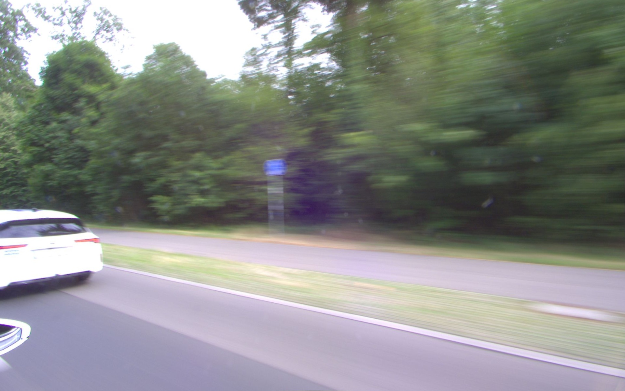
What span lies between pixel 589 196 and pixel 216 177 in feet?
48.3

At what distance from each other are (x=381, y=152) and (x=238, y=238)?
6.51 meters

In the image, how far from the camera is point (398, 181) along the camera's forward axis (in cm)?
1037

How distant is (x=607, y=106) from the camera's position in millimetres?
7163

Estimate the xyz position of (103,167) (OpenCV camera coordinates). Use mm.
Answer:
(-14075, -2201, 21498)

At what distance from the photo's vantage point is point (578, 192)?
8.76m

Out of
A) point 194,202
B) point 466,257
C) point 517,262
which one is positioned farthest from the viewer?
point 194,202

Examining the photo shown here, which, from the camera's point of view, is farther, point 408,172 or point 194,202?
point 194,202

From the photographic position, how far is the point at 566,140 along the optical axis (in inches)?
308

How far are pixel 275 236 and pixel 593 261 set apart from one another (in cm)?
1004

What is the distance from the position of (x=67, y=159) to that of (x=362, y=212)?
21507 millimetres

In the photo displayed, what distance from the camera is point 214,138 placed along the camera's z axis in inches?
729

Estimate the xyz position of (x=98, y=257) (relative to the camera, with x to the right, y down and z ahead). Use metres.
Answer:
(-3.77, 0.94, 5.61)

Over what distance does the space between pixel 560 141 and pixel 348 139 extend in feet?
21.8

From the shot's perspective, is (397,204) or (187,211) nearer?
(397,204)

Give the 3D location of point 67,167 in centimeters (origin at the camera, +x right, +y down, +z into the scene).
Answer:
(-1993, -262, 2594)

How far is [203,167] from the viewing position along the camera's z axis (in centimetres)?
1744

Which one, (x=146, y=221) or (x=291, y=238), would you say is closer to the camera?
(x=291, y=238)

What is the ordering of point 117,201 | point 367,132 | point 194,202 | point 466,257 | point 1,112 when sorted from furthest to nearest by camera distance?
point 1,112 > point 117,201 > point 194,202 > point 367,132 > point 466,257

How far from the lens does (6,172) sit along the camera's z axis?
3225 centimetres

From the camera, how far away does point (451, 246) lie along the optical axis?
10.1 metres

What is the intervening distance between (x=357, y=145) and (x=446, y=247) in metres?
4.22

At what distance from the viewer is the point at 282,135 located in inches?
705
